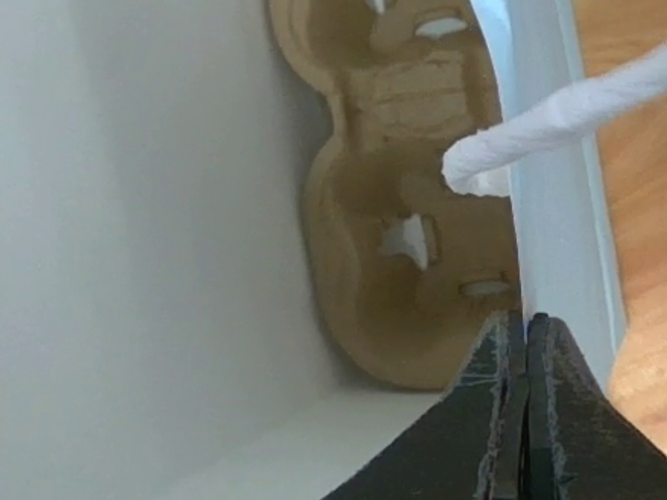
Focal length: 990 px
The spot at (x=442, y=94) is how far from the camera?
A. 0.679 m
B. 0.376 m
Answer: B. 0.376 m
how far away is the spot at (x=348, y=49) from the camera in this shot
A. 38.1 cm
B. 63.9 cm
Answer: A. 38.1 cm
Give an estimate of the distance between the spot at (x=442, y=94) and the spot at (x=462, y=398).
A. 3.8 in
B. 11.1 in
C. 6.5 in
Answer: B. 11.1 in
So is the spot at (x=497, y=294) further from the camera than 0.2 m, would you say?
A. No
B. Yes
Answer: B. Yes
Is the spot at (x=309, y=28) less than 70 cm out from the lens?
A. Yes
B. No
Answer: A. Yes
